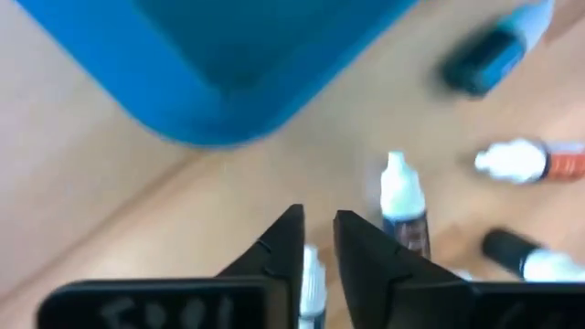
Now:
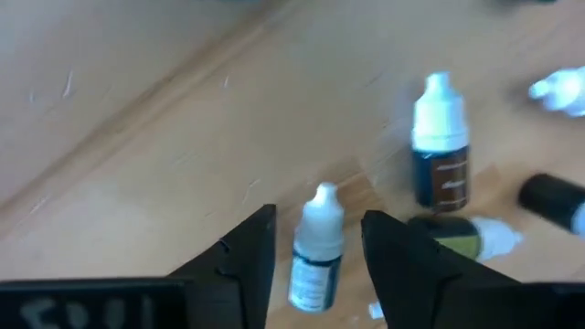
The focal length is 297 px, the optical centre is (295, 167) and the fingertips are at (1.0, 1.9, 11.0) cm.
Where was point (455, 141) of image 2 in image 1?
[414, 207]
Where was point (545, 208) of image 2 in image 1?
[502, 259]
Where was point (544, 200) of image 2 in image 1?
[501, 252]
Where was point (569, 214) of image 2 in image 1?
[520, 262]
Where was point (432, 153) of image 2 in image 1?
[397, 217]
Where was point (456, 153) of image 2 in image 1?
[416, 217]
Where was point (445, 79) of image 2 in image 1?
[401, 159]
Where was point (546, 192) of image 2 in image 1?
[501, 246]
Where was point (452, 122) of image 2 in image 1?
[410, 192]
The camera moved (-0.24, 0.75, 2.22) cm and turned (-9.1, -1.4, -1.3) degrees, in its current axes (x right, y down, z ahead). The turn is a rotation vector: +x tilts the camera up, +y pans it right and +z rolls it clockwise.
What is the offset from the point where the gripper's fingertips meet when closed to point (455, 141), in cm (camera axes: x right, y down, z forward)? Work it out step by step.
In image 1: (414, 207)
Lens distortion: small
Corrected for the turn = (414, 207) rotated by (9.1, 1.4, 1.3) degrees = (421, 163)
Parallax in x = 421 - 455 = -34 px
Pixels from centre = 421 - 295 = 126 px
Depth = (focal length * move right - pixels from centre * move ahead) / parallax = (297 * (-0.24) - 126 * 2.22) / (-34) = (-71.28 - 279.72) / (-34) = -351 / (-34) = 10.3 cm
Right of the camera = (x - centre x) * depth / focal length = (455 - 295) * 10.3 / 297 = 5.5 cm
Down from the camera = (y - centre y) * depth / focal length = (141 - 167) * 10.3 / 297 = -0.9 cm
Offset = (right, down, depth) - fingertips = (5.5, -0.9, 10.3) - (1.0, 1.9, 11.0) = (4.5, -2.8, -0.7) cm
Would closing now pinch that exact spot? no
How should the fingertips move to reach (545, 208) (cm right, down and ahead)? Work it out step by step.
In image 1: (502, 259)
Lens distortion: small
Corrected for the turn = (502, 259) rotated by (9.1, 1.4, 1.3) degrees = (503, 215)
Parallax in x = 503 - 545 = -42 px
Pixels from centre = 503 - 295 = 208 px
Depth = (focal length * move right - pixels from centre * move ahead) / parallax = (297 * (-0.24) - 208 * 2.22) / (-42) = (-71.28 - 461.76) / (-42) = -533.04 / (-42) = 12.7 cm
Right of the camera ~ 10.9 cm
Down from the camera ~ 1.8 cm
Offset = (right, down, depth) - fingertips = (10.9, 1.8, 12.7) - (1.0, 1.9, 11.0) = (9.9, -0.1, 1.7) cm
Would closing now pinch that exact spot? no
